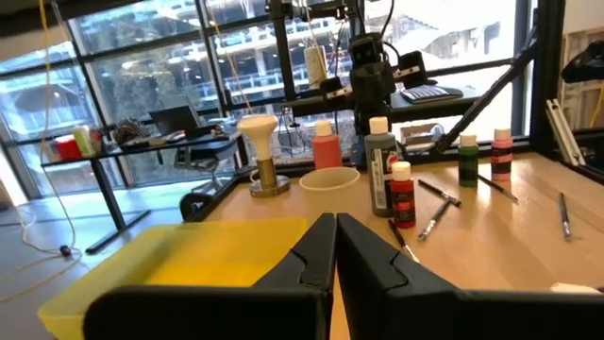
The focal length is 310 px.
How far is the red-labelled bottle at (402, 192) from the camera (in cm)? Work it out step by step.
True size ≈ 10.3 cm
Edges: (401, 161), (404, 227)
Size in the image = √((404 - 401)² + (227 - 161)²) = 66 px
Depth = focal length × true size / size in the image = 310 × 10.3 / 66 = 48.4 cm
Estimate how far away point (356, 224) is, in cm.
9.4
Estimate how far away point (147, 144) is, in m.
2.191
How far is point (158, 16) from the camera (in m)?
3.330
